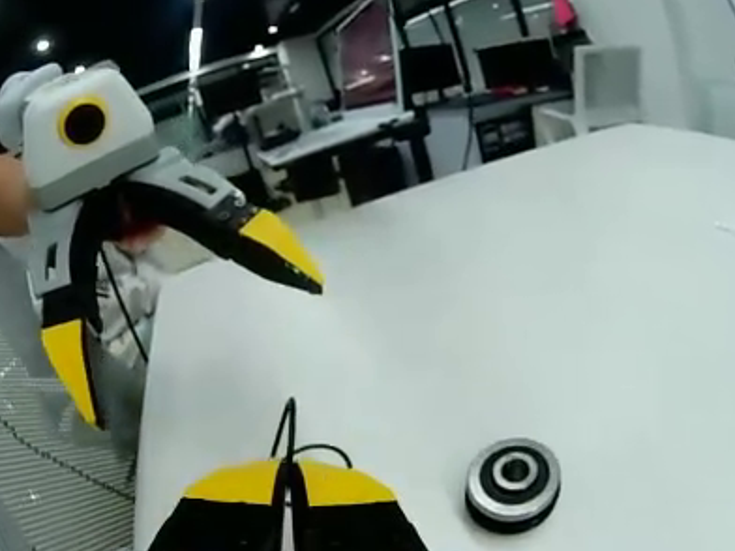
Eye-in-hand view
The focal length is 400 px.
By my estimate, the dark-rimmed wheel near (510, 482) is 14cm from the camera.
The distance between the lens and pixel (404, 351) is 27cm.
Along the camera's viewing axis, pixel (165, 6) is 279cm out.
Measured in 3D, the distance from the dark-rimmed wheel near (510, 482) to pixel (291, 237) is 15cm.
